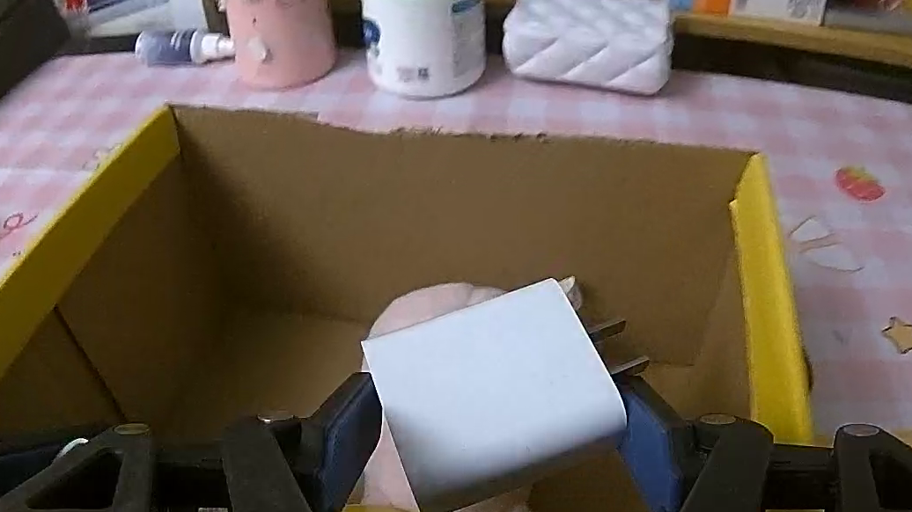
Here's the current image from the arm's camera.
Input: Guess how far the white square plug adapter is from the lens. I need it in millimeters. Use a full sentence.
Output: The camera sees the white square plug adapter at a depth of 124 millimetres.
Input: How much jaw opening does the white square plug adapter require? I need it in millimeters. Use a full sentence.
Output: From the image, the width of the white square plug adapter is estimated at 44 millimetres.
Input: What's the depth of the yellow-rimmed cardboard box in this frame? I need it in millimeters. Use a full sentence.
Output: From the lens, the yellow-rimmed cardboard box is about 179 millimetres away.
